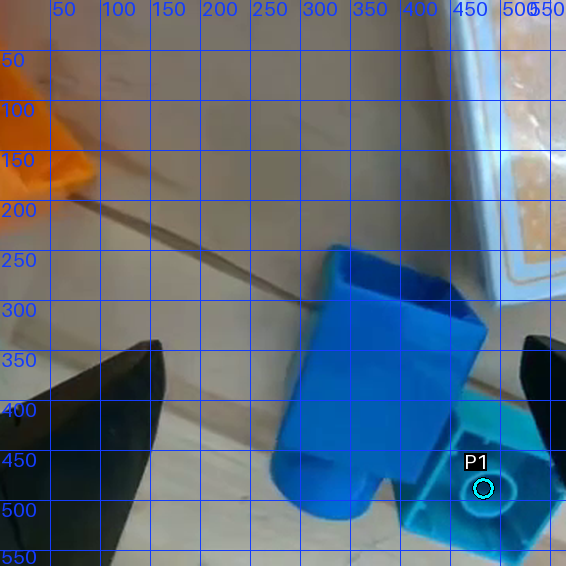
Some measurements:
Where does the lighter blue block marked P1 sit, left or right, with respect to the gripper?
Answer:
Confirmed: right.
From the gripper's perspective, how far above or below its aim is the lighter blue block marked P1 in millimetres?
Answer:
Estimate: 34 mm down.
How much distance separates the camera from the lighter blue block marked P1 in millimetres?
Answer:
121 mm, roughly.
